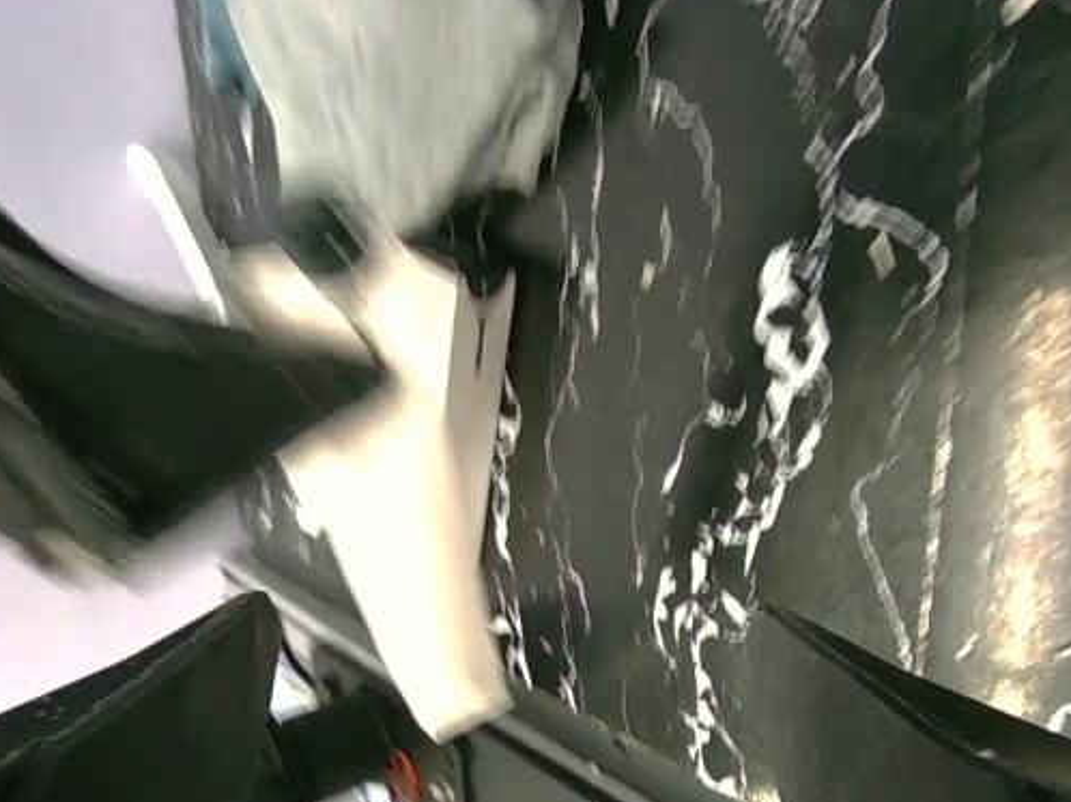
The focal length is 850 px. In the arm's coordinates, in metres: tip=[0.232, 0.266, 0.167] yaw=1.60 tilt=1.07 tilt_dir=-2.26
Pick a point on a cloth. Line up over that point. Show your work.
Cloth: at (411, 104)
Where the gripper would land: (947, 500)
Error right in the picture ~ -0.211 m
Error up in the picture ~ 0.132 m
Picture right, in the arm's axes = (cos(yaw), sin(yaw)) = (cos(1.60), sin(1.60)) = (-0.029, 1.000)
Picture up, in the arm's axes = (-sin(yaw), cos(yaw)) = (-1.000, -0.029)
Move = error right * picture right + error up * picture up = -0.211 * (-0.029, 1.000) + 0.132 * (-1.000, -0.029) = (-0.126, -0.215) m
Goal = tip + move = (0.232, 0.266) + (-0.126, -0.215) = (0.106, 0.051) m
Length of the move = sqrt((-0.126)**2 + (-0.215)**2) = 0.249 m
Lined up before the move (within 0.02 m)? 0.249 >= 0.02, so no
